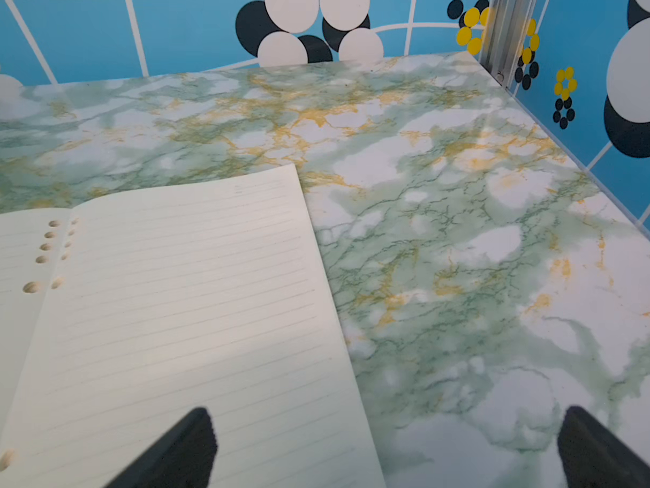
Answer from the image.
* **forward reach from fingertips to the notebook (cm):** 8
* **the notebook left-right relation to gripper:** left
